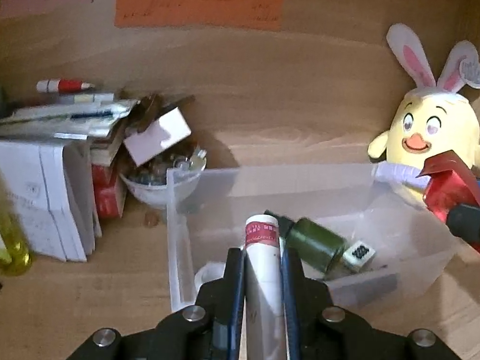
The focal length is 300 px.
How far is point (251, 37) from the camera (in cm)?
34.6
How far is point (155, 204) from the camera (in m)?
0.331
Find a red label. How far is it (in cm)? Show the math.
Position in the image: (258, 231)
Endpoints: (245, 233), (278, 234)
Apparent size = sqrt((278 - 245)^2 + (234 - 233)^2) = 33 px
True size: about 1.4 cm
Distance from the camera = focal length * true size / apparent size = 300 * 1.4 / 33 = 12.7 cm
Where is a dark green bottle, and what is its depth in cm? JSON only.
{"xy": [319, 246], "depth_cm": 27.6}
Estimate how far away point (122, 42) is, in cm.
30.3
